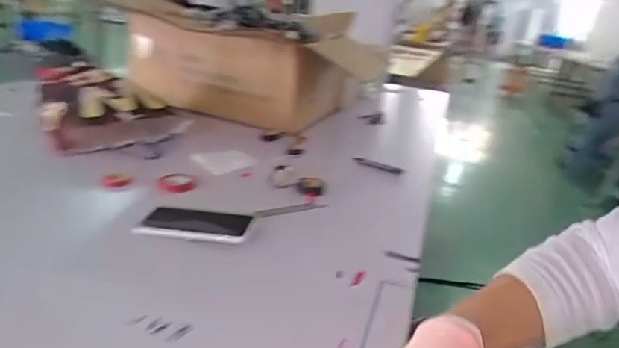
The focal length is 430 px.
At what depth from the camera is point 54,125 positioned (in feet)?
3.002

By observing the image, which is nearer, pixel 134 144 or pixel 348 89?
pixel 134 144

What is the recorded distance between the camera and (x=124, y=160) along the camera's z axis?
0.842m

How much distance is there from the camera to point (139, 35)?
4.021 feet

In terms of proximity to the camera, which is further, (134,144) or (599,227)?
(134,144)

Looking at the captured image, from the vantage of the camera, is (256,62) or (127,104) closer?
(127,104)

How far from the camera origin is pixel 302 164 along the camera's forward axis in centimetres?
97.2

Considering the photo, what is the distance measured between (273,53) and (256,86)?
14.8 centimetres

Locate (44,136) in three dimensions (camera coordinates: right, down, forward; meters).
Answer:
(-0.525, -0.075, 0.872)

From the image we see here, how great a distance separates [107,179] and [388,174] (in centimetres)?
54.5

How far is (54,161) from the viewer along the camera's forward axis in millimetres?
815

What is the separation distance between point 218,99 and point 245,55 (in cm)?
13.5

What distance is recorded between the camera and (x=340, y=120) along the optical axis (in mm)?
1462

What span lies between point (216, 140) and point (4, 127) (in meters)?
0.465

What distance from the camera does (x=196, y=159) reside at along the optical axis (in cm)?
87.8

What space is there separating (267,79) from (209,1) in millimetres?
1481

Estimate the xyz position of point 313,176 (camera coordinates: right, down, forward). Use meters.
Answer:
(0.008, 0.005, 0.849)

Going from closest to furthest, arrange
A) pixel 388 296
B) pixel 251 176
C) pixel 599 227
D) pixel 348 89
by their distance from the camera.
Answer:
1. pixel 599 227
2. pixel 388 296
3. pixel 251 176
4. pixel 348 89

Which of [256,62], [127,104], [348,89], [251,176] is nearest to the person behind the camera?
[251,176]

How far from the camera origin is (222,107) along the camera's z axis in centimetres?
117.5

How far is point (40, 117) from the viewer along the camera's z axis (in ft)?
3.019

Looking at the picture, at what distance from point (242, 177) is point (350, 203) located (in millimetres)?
221

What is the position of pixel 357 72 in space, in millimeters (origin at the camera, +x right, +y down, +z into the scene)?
(144, -304, 1297)
